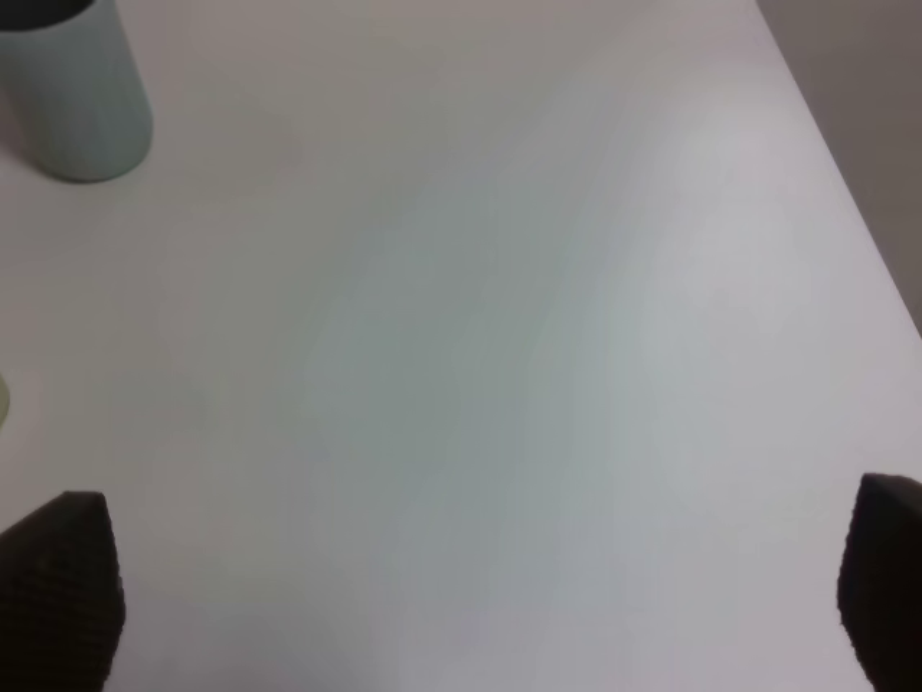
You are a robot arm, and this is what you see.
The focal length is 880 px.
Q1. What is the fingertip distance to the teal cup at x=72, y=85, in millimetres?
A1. ~329 millimetres

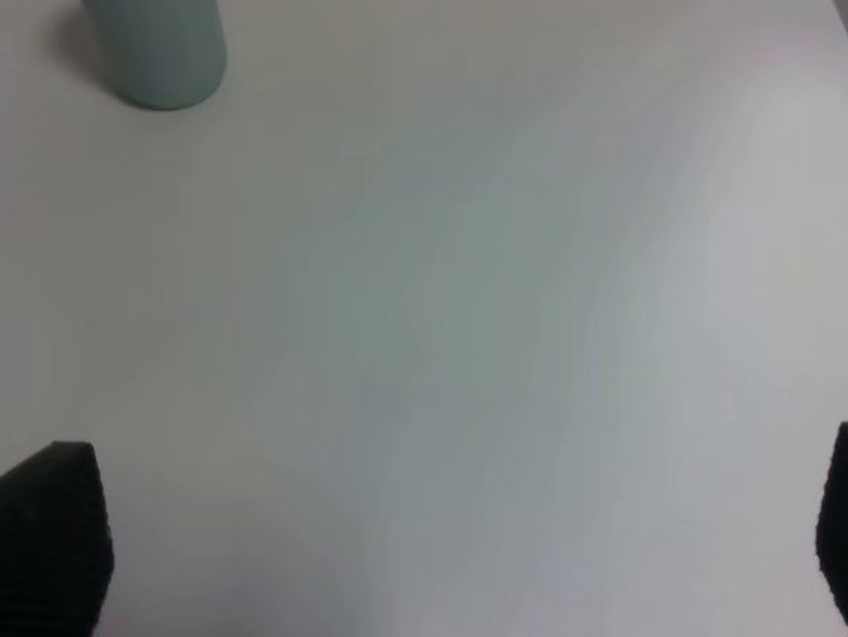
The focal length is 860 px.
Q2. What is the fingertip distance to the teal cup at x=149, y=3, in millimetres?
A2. ~364 millimetres

